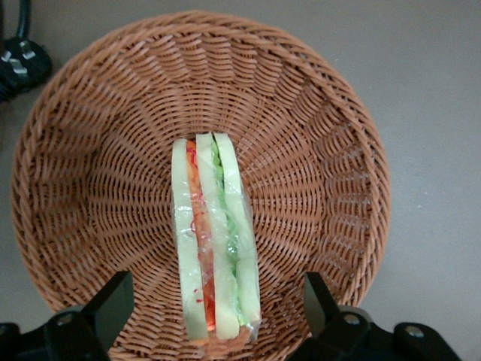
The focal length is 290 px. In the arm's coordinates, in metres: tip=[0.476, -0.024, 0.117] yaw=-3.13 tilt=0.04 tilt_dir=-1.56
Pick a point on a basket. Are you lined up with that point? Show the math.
Basket: at (98, 150)
Spot straight below the gripper: (222, 270)
Error right in the picture ≈ -0.115 m
Error up in the picture ≈ 0.071 m
Picture right, in the arm's axes = (cos(yaw), sin(yaw)) = (cos(-3.13), sin(-3.13)) = (-1.000, -0.012)
Picture up, in the arm's axes = (-sin(yaw), cos(yaw)) = (0.012, -1.000)
Move = error right · picture right + error up · picture up = -0.115 · (-1.000, -0.012) + 0.071 · (0.012, -1.000) = (0.116, -0.070) m
New position = tip + move = (0.476, -0.024) + (0.116, -0.070) = (0.592, -0.094) m
Distance to move = √(0.116² + (-0.070)²) = 0.135 m
Lined up (within 0.02 m)? 0.135 ≥ 0.02, so no
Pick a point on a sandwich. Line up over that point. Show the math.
Sandwich: at (214, 241)
Spot straight below the gripper: (222, 270)
Error right in the picture ≈ -0.006 m
Error up in the picture ≈ 0.014 m
Picture right, in the arm's axes = (cos(yaw), sin(yaw)) = (cos(-3.13), sin(-3.13)) = (-1.000, -0.012)
Picture up, in the arm's axes = (-sin(yaw), cos(yaw)) = (0.012, -1.000)
Move = error right · picture right + error up · picture up = -0.006 · (-1.000, -0.012) + 0.014 · (0.012, -1.000) = (0.006, -0.014) m
New position = tip + move = (0.476, -0.024) + (0.006, -0.014) = (0.482, -0.038) m
Distance to move = √(0.006² + (-0.014)²) = 0.015 m
Lined up before moving (within 0.02 m)? 0.015 < 0.02, so yes
